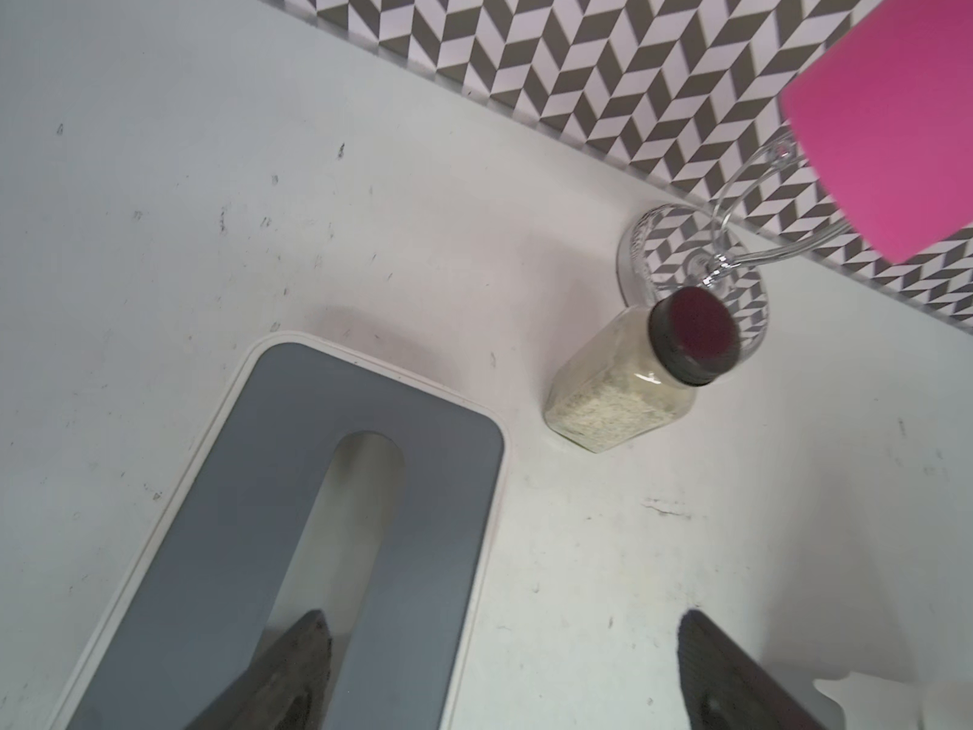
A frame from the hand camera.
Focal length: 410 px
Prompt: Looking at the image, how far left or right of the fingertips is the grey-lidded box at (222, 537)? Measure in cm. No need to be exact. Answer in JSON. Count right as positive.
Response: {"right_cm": -10}

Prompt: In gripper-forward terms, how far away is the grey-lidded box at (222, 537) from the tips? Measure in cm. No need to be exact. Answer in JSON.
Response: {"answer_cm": 5}

